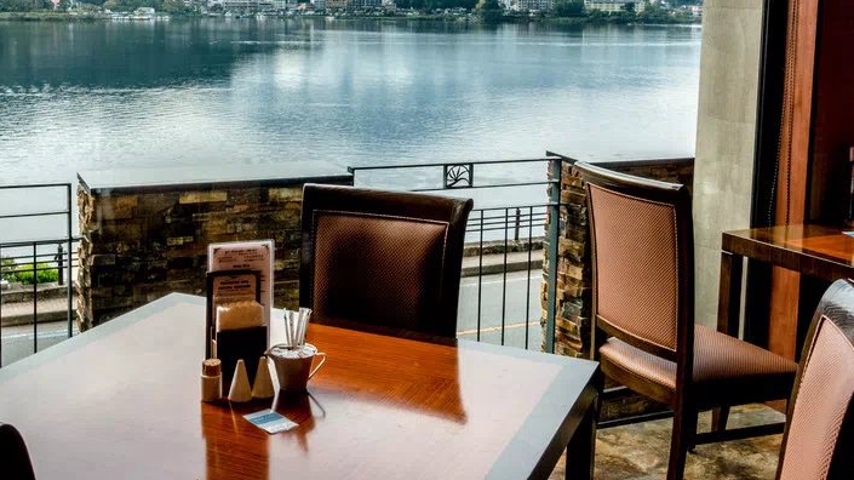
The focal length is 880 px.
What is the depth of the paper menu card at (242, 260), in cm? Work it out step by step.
Opposite edges: (266, 239), (266, 322)
Physical size ≈ 15.8 cm
Apparent size = 322 − 239 = 83 px
Depth = focal length × physical size ÷ apparent size = 880 × 15.8 ÷ 83 = 167.5 cm
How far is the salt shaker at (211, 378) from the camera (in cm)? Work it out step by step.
Opposite edges: (211, 358), (212, 403)
Physical size ≈ 8.0 cm
Apparent size = √((212 − 211)² + (403 − 358)²) = 45 px
Depth = focal length × physical size ÷ apparent size = 880 × 8.0 ÷ 45 = 156.4 cm
